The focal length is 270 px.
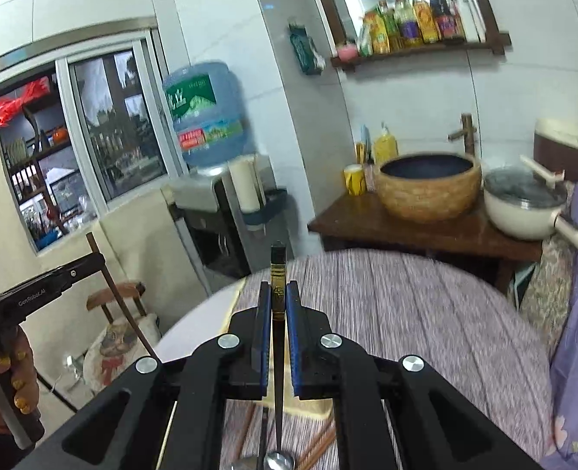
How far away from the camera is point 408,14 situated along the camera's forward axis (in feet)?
2.117

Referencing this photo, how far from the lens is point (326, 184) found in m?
1.040

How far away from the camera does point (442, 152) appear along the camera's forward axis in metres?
0.860

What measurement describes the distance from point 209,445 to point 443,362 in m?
0.442

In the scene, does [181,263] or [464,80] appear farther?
[181,263]

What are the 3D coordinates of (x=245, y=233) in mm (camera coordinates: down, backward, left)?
(-7, -966, 158)

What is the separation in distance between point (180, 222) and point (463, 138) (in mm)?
1247

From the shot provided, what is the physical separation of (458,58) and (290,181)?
0.845m

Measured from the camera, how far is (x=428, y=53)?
74.8cm

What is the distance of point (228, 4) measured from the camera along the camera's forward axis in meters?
0.713

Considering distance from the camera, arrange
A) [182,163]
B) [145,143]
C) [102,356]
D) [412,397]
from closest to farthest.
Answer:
[412,397], [102,356], [145,143], [182,163]

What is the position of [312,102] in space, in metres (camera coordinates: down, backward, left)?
(-0.503, -0.925, -0.095)

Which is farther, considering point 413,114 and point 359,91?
point 359,91

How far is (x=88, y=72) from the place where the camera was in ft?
2.324

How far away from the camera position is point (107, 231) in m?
0.863

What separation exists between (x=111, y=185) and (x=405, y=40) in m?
1.292

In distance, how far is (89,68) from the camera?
2.307ft

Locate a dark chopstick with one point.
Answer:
[278,272]
